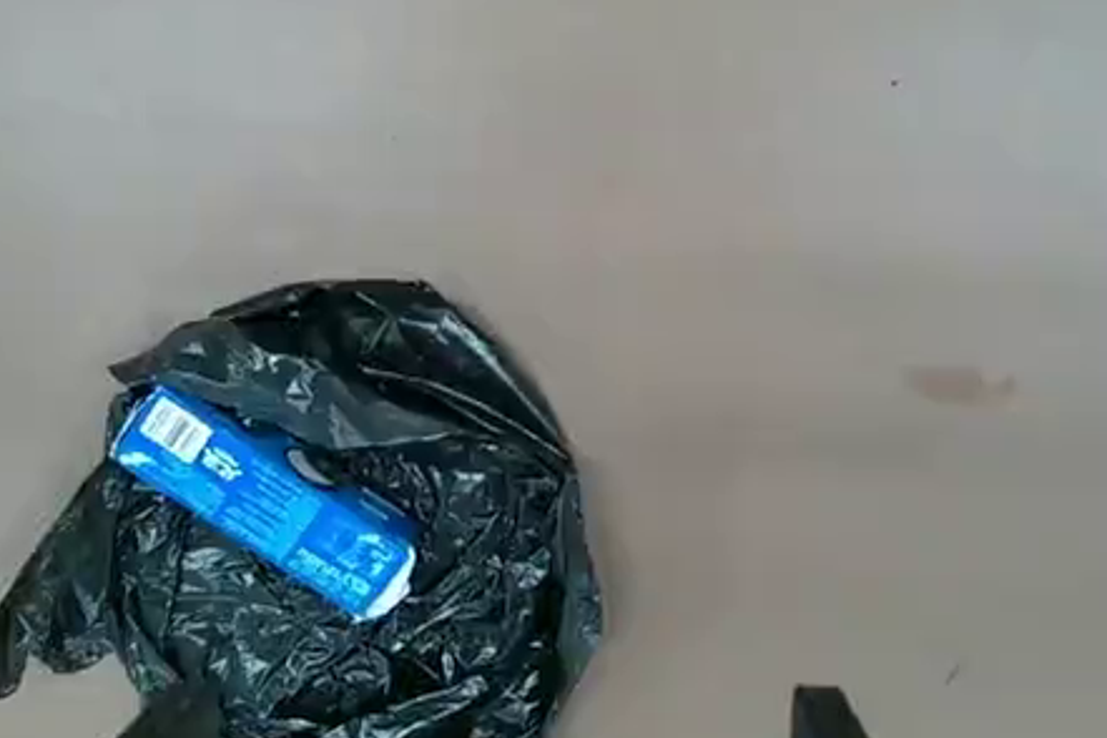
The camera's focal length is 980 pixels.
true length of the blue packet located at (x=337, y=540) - 185 mm.
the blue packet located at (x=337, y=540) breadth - 54 mm.
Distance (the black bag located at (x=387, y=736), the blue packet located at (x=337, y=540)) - 150 mm.
